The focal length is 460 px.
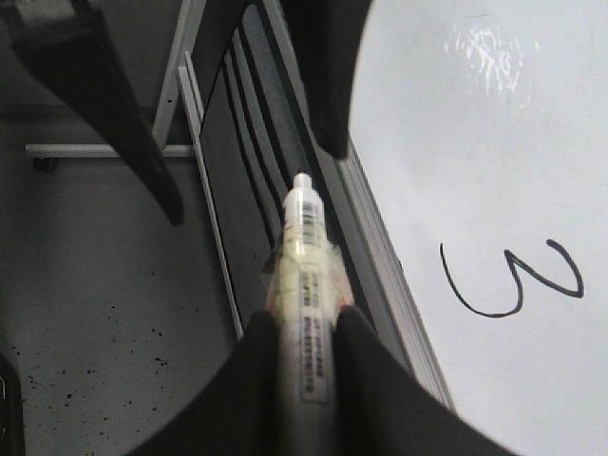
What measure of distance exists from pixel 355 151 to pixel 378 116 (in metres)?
0.033

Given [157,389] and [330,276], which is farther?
[157,389]

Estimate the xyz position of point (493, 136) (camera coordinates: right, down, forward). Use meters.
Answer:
(0.126, -0.055, 0.318)

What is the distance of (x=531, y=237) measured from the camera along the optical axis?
0.965 ft

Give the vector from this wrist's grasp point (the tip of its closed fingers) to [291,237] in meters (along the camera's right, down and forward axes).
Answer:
(-0.006, -0.026, 0.021)

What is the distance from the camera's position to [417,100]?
1.158 ft

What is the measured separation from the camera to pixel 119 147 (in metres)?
0.137

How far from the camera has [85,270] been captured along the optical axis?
1.060 m

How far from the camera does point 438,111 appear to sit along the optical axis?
13.48 inches

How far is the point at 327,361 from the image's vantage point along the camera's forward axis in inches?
3.86

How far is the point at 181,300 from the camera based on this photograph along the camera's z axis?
1107mm

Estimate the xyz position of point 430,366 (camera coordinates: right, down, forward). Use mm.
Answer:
(82, 99, 313)

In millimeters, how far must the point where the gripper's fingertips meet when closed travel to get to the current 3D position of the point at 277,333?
19

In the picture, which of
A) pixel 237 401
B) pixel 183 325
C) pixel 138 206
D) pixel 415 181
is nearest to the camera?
pixel 237 401

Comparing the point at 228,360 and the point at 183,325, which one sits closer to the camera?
the point at 228,360

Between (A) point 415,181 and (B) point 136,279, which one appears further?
(B) point 136,279

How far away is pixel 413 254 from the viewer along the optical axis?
334 mm

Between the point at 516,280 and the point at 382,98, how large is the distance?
17.0 centimetres

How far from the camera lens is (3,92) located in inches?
41.14

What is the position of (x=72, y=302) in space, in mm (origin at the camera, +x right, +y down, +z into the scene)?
(-509, 183, 1015)

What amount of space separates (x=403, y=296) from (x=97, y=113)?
254 mm

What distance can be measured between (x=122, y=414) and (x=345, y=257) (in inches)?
29.39

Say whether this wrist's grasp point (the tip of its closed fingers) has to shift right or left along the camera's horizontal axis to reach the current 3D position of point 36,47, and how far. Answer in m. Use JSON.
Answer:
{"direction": "left", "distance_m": 0.065}

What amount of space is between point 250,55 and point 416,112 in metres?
0.310

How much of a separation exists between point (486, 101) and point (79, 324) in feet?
3.146

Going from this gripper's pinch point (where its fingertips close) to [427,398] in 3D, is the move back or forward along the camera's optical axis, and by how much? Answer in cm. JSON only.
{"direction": "back", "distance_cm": 4.1}

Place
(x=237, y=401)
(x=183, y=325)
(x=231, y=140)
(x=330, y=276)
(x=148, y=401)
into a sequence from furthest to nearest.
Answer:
(x=183, y=325), (x=148, y=401), (x=231, y=140), (x=330, y=276), (x=237, y=401)
